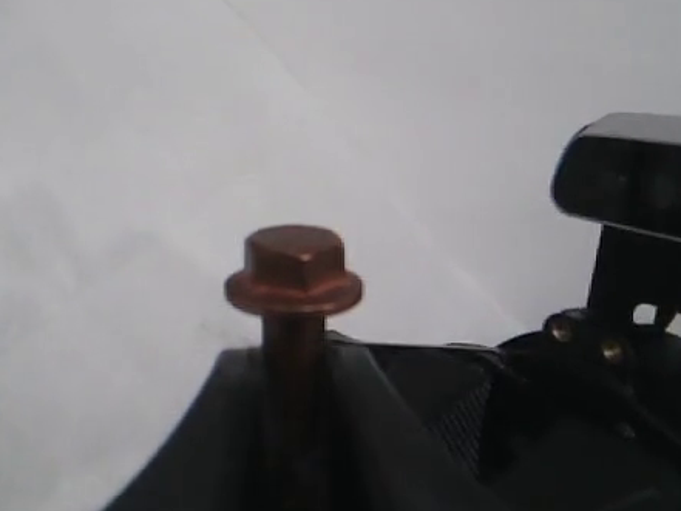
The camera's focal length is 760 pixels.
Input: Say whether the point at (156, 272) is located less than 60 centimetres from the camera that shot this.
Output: Yes.
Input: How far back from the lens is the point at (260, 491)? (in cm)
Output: 10.7
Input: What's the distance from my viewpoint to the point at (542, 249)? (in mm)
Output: 643
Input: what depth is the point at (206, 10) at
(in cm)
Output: 62.5
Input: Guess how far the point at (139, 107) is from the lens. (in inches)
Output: 19.5
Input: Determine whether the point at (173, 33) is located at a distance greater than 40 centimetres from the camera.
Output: Yes.
